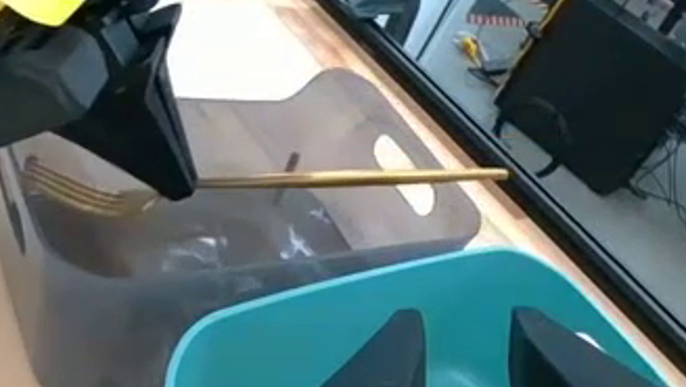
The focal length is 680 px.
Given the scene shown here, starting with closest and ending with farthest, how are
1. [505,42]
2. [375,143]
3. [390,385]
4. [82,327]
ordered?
[390,385], [82,327], [375,143], [505,42]

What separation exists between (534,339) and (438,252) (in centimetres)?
23.5

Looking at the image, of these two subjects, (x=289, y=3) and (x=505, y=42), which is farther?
(x=505, y=42)

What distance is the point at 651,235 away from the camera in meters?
2.428

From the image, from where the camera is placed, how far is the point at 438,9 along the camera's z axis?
7.422 ft

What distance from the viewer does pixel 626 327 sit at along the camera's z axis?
0.450 metres

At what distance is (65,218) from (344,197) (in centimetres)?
15.6

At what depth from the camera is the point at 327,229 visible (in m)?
0.409

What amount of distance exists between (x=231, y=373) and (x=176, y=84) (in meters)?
0.270

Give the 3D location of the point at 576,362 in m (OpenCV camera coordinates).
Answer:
(0.029, 0.021, 0.082)

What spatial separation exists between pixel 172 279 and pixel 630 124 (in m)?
2.333

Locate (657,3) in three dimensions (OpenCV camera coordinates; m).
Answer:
(1.434, -0.867, 2.972)

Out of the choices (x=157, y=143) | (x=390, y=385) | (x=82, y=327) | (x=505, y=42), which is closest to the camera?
(x=390, y=385)

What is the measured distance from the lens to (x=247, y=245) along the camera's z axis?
0.375m

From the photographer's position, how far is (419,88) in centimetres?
58.6

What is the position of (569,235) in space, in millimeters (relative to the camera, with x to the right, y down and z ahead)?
(171, 31, 493)

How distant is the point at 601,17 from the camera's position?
2.263m

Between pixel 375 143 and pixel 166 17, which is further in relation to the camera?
pixel 375 143

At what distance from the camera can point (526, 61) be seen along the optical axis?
2.464 metres

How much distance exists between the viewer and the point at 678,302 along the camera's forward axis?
7.051 ft

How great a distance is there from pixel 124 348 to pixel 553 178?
2342 millimetres

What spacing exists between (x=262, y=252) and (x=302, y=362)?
0.371ft

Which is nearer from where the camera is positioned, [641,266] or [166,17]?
[166,17]
